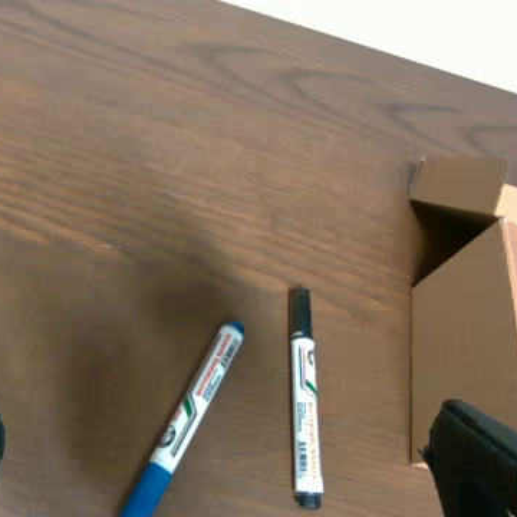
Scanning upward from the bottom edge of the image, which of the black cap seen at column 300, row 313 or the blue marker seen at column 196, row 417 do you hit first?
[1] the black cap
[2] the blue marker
[2] the blue marker
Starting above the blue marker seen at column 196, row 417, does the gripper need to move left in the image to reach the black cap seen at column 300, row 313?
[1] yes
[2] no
[2] no
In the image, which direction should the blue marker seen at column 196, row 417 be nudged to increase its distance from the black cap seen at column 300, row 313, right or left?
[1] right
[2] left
[2] left
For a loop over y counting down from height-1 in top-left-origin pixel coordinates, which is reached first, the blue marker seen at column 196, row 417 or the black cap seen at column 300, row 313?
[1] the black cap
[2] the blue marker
[2] the blue marker
